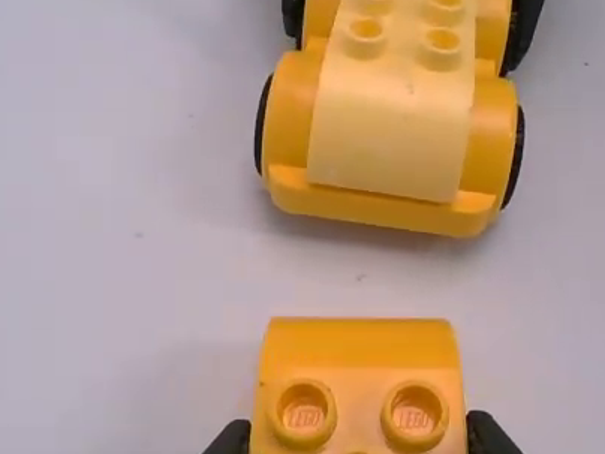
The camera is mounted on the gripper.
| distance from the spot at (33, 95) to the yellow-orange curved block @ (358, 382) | 6 in |
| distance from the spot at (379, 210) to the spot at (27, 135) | 4 in |
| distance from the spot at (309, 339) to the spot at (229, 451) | 1 in |
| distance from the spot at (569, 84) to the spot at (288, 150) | 4 in |
